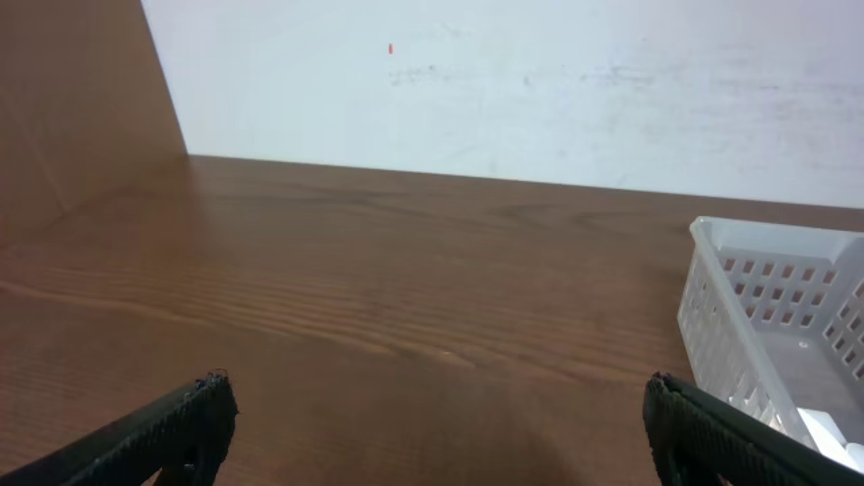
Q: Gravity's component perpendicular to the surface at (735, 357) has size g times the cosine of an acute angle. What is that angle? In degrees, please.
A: 79
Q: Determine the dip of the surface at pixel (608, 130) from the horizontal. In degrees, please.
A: 88
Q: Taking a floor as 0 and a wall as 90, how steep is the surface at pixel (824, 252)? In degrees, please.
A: 80
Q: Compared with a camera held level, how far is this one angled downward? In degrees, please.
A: 32
